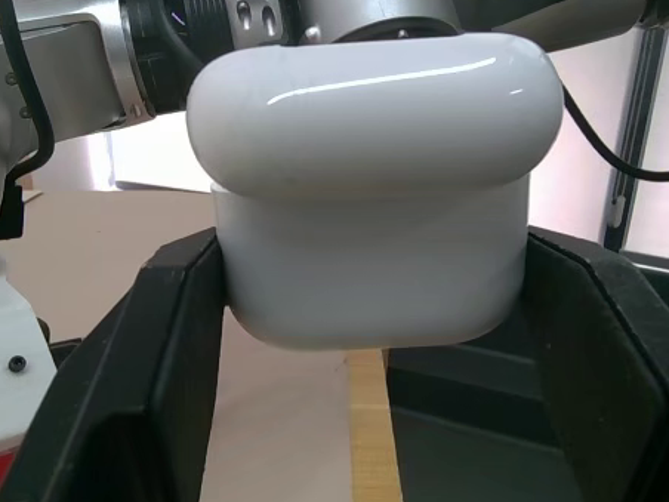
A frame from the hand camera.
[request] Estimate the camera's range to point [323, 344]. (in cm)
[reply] 9.6 centimetres
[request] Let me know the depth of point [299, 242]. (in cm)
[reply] 8.7 centimetres
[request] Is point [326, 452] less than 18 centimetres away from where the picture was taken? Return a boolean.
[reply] false
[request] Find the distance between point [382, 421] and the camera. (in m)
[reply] 0.324 metres
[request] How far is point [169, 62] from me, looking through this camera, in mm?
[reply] 230 millimetres
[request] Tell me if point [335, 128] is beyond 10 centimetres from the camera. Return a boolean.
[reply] false
